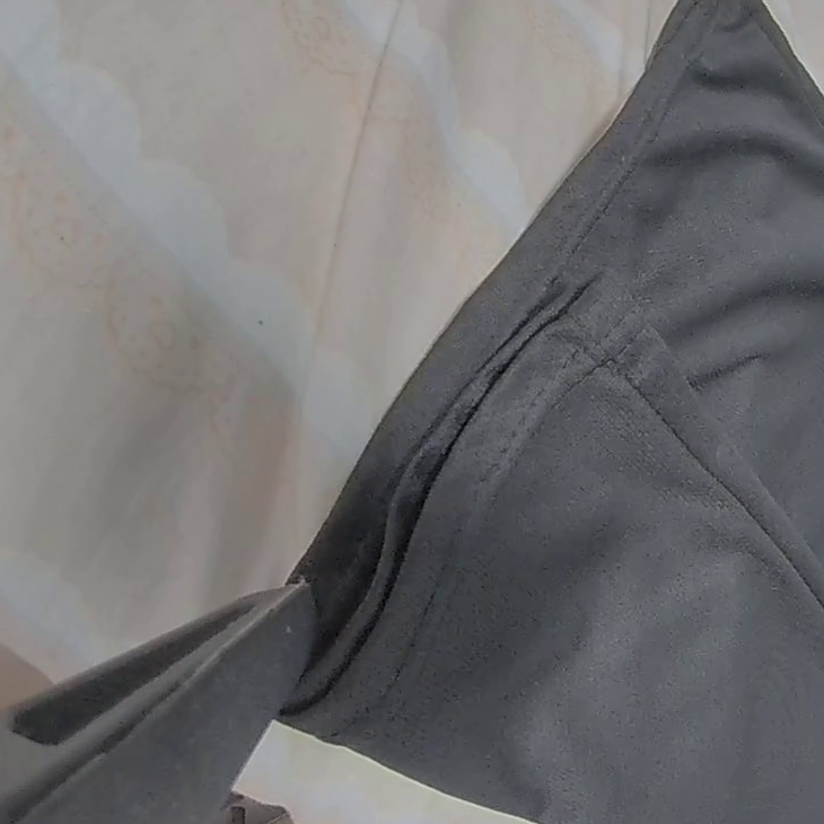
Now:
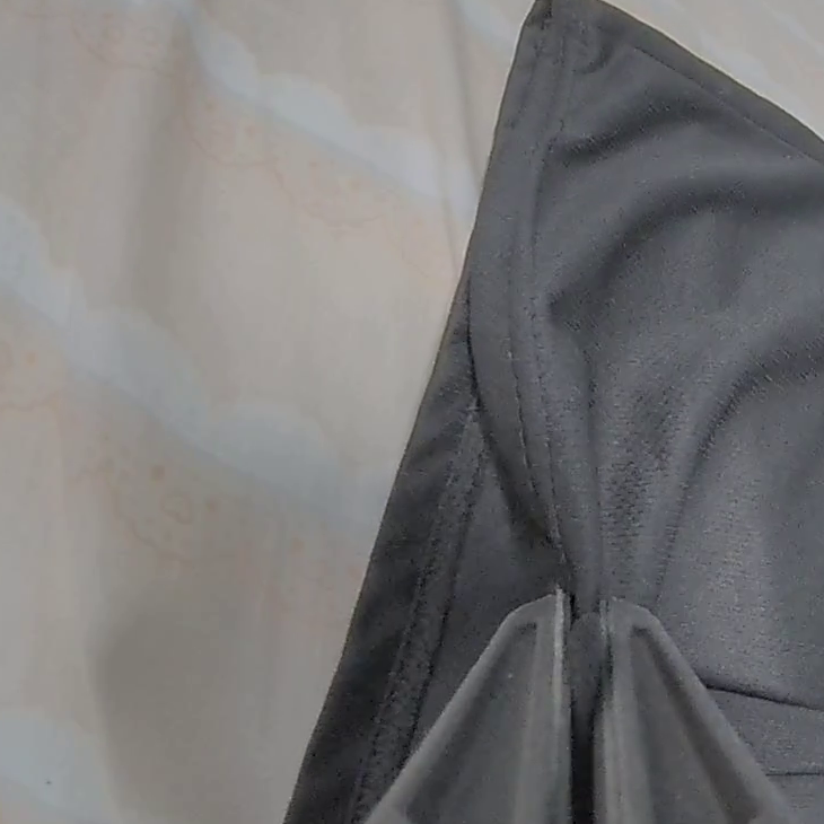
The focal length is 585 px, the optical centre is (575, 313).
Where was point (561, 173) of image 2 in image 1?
[691, 85]
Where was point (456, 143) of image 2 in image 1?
[634, 40]
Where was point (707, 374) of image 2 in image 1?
[746, 252]
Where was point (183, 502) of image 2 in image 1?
[430, 172]
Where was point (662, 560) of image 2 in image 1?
[692, 347]
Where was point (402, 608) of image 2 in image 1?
[542, 297]
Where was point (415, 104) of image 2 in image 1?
[615, 3]
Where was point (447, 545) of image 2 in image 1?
[579, 271]
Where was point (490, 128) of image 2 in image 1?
[655, 40]
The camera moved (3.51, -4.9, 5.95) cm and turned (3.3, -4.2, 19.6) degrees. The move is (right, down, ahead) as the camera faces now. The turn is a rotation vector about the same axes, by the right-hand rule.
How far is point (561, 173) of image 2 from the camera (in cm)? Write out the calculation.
Match in image 1: (691, 85)
Lens distortion: too large to triangulate
Depth by eye ≈ 15.7 cm
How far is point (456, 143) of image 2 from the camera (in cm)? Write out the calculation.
Match in image 1: (634, 40)
Lens distortion: too large to triangulate
Depth by eye ≈ 15.1 cm
